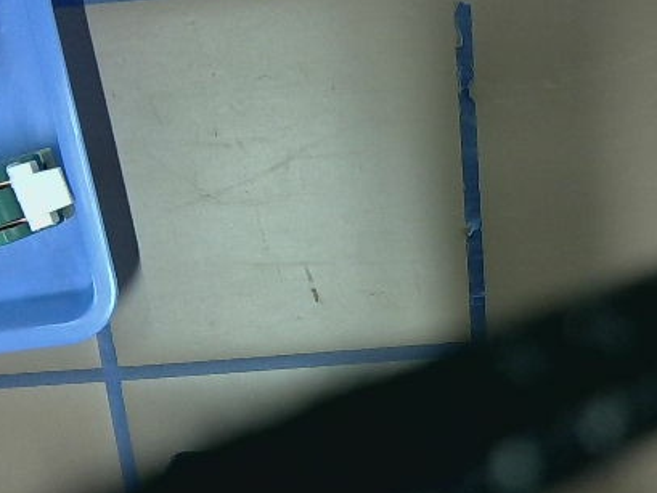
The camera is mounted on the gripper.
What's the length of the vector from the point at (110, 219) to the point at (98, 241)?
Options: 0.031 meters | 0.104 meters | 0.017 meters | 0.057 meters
0.031 meters
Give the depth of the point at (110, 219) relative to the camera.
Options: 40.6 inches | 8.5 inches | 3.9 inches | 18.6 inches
18.6 inches
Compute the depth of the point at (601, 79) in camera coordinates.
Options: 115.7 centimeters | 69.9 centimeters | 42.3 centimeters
42.3 centimeters
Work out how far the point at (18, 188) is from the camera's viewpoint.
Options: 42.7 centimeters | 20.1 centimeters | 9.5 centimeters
42.7 centimeters
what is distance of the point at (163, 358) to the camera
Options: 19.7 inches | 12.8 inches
19.7 inches
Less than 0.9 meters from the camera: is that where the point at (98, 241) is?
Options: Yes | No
Yes
